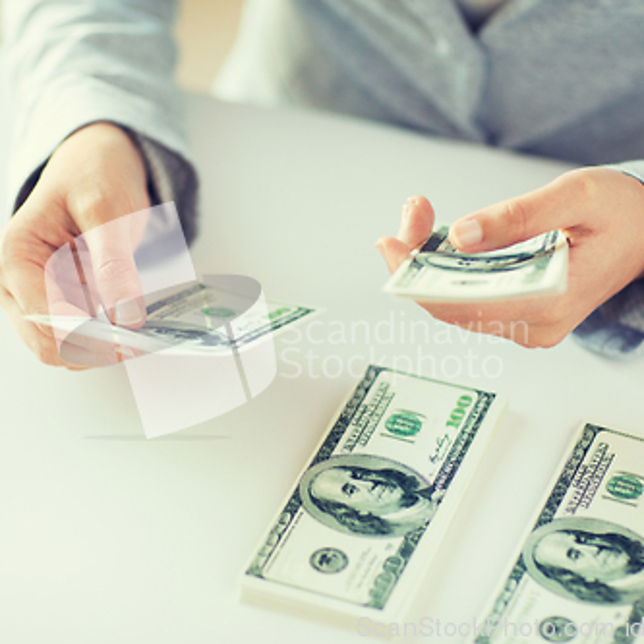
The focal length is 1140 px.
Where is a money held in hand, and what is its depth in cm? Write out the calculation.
Location: (192, 322)
Opposite edges: (26, 318), (316, 314)
Span in pixels = √((316 − 26)² + (318 − 314)²) = 290 px
Real span ≈ 14.5 cm
Depth = focal length × real span / span in pixels = 1140 × 14.5 / 290 = 57.0 cm
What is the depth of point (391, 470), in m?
0.520
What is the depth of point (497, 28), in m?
0.701
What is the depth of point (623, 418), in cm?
55.5
